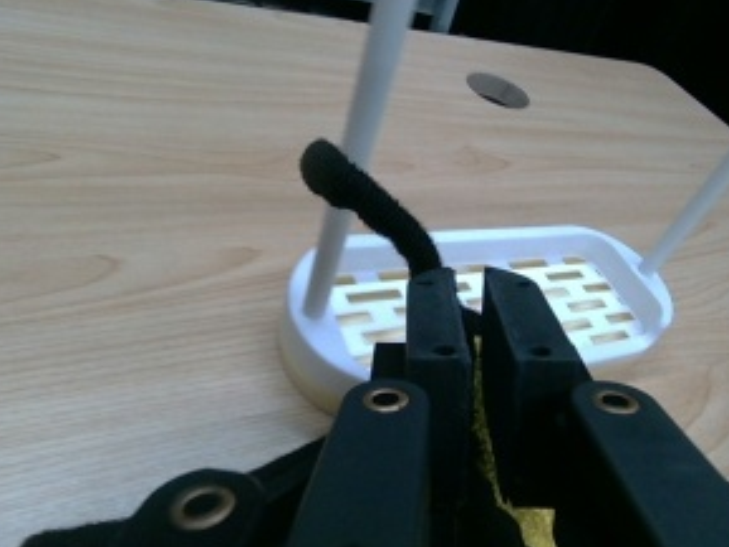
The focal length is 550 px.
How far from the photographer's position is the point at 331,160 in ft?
0.326

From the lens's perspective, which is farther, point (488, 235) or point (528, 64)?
point (528, 64)

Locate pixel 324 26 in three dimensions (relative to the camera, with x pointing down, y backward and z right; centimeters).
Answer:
(-17.4, -39.3, -2.8)

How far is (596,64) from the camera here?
49.5 cm

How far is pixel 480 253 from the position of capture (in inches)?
9.00

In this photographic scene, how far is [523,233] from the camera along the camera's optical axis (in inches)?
9.24

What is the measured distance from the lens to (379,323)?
0.196 metres

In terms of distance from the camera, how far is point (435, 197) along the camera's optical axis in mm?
282

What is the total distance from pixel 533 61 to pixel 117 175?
0.359 m

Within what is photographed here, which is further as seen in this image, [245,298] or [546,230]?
[546,230]

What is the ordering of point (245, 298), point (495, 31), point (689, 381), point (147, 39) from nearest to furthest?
point (245, 298)
point (689, 381)
point (147, 39)
point (495, 31)

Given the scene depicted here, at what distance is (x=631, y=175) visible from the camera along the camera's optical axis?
35.7 centimetres

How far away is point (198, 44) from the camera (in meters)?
0.331

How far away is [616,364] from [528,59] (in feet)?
1.065

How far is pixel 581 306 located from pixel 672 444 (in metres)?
0.183

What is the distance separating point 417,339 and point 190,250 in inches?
6.20

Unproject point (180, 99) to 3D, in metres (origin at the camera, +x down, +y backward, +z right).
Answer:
(-0.088, -0.287, -0.092)

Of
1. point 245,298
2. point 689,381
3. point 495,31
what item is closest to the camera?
point 245,298

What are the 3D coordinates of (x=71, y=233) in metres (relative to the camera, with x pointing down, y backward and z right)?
(-0.015, -0.210, -0.106)

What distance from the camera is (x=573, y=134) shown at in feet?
1.239

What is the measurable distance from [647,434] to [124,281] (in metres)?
0.183

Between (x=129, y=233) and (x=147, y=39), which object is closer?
(x=129, y=233)
